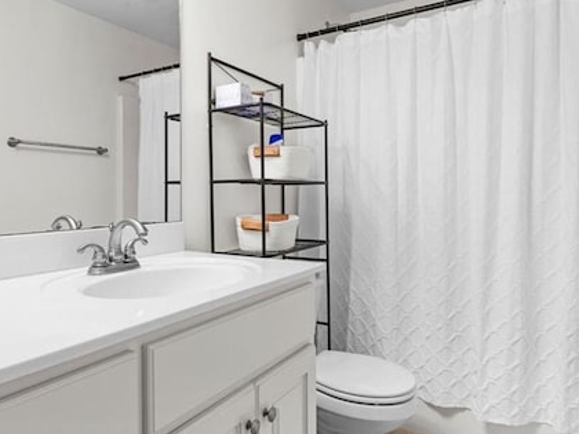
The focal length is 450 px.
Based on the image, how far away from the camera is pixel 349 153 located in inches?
85.9

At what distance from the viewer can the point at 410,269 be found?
206cm

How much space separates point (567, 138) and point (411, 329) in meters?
0.98

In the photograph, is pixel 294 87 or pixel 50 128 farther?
pixel 294 87

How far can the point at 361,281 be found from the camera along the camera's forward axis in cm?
215

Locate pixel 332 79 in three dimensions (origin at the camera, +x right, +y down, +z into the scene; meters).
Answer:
(0.21, -0.68, 2.22)

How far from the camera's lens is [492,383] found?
191 centimetres

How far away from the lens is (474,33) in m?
1.94

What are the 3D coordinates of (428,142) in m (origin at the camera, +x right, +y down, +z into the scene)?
(0.60, -0.33, 2.03)

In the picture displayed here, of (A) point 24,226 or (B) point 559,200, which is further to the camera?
(B) point 559,200

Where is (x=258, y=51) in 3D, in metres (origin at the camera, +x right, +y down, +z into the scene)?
(-0.14, -0.75, 2.01)

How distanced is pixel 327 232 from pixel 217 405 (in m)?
1.31

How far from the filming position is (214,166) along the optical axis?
1.77 m

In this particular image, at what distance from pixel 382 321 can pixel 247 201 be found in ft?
2.70

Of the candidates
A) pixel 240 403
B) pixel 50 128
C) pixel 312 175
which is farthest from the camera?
pixel 312 175

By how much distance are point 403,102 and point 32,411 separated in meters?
1.88

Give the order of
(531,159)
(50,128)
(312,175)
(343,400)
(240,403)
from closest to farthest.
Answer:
(240,403) < (50,128) < (343,400) < (531,159) < (312,175)

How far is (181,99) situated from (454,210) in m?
1.23

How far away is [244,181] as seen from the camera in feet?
5.52

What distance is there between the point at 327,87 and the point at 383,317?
1.13 metres

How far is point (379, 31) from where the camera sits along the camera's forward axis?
2.10 m

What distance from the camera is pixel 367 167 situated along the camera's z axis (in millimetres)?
2136
